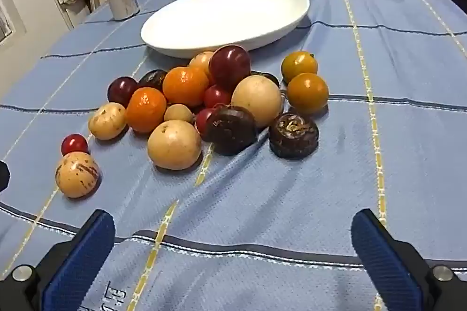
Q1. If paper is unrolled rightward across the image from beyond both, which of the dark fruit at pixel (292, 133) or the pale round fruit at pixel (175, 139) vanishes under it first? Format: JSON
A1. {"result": "the pale round fruit"}

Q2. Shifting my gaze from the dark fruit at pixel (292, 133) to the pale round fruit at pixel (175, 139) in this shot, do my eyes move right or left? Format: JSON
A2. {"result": "left"}

